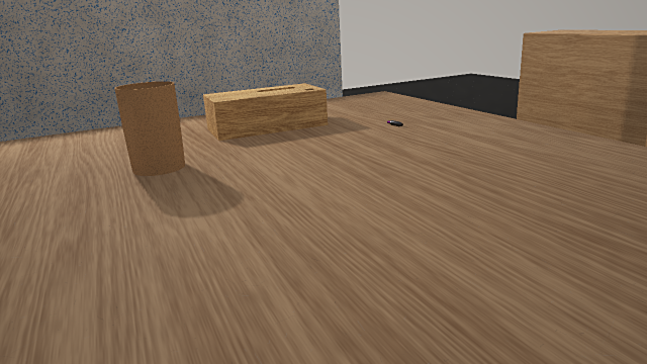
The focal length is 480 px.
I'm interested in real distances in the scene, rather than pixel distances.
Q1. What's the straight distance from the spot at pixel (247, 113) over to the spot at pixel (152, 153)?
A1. 23.9 centimeters.

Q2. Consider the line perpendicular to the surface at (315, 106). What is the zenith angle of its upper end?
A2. 90°.

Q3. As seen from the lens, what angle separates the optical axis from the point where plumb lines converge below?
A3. 71°.

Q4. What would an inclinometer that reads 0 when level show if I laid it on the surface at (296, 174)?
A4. 0°.

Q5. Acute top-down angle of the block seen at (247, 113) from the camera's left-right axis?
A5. 23°.

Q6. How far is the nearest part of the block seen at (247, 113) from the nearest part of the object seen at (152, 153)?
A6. 12.4 centimeters.

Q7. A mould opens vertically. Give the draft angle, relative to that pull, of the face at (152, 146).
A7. 2°.

